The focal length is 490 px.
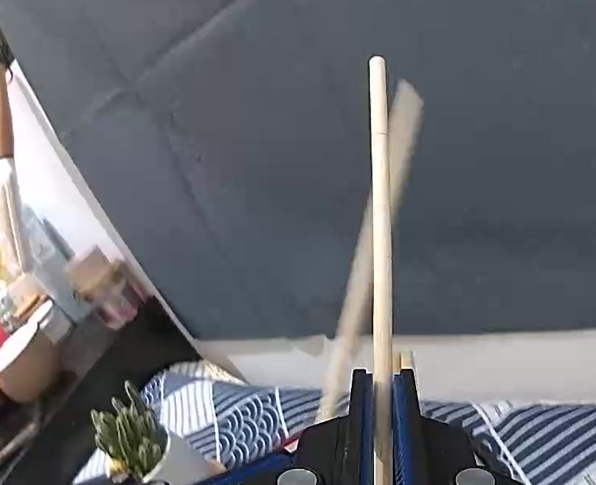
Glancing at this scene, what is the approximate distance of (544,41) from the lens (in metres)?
0.223

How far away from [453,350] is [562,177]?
0.643 ft

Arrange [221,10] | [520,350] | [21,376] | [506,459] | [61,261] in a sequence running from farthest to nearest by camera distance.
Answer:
[61,261]
[21,376]
[520,350]
[221,10]
[506,459]

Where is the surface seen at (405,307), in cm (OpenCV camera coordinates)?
(9.0, 5.4, 40.3)

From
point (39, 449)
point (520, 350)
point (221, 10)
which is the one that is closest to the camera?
point (221, 10)

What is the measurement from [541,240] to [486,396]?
7.15 inches

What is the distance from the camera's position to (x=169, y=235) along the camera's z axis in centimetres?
51.9

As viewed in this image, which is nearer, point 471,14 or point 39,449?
point 471,14

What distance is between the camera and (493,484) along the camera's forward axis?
72 millimetres

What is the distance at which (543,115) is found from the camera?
24.9 centimetres

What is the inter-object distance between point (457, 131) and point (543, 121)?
5.5cm

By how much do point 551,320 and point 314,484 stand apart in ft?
1.046

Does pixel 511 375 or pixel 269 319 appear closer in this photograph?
pixel 511 375

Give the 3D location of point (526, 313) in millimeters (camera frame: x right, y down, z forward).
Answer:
(173, 54, 342)

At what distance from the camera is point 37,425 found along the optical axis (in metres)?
0.487

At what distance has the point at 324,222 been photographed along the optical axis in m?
0.390

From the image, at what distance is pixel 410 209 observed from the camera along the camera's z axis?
0.340 metres

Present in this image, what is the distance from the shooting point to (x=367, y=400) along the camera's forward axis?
0.108m

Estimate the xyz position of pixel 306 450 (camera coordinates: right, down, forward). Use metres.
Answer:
(0.001, 0.041, 0.090)

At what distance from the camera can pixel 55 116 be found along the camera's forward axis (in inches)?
20.18

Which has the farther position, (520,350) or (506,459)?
(520,350)

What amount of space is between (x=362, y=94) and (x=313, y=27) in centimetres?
5.4

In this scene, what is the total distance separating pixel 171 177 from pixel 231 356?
10.34 inches
